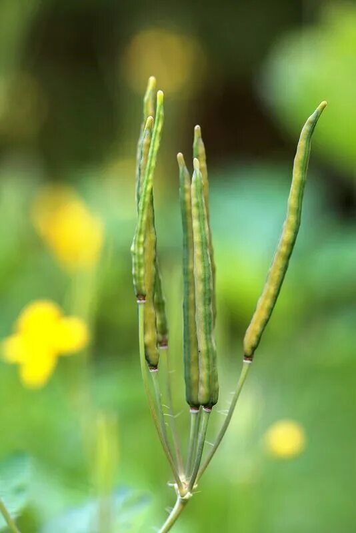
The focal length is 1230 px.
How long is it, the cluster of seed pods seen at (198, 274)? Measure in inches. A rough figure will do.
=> I make the cluster of seed pods seen at (198, 274) about 3 in.
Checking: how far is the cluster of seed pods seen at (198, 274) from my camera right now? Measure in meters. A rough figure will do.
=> Roughly 0.18 m.
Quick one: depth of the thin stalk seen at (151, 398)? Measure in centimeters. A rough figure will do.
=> Maybe 18 cm.
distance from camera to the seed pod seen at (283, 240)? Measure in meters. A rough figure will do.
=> Estimated at 0.18 m.
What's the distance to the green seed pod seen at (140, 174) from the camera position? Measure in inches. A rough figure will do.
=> Roughly 7 in.
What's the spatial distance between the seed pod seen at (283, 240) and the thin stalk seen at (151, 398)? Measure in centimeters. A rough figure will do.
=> 3 cm or so.
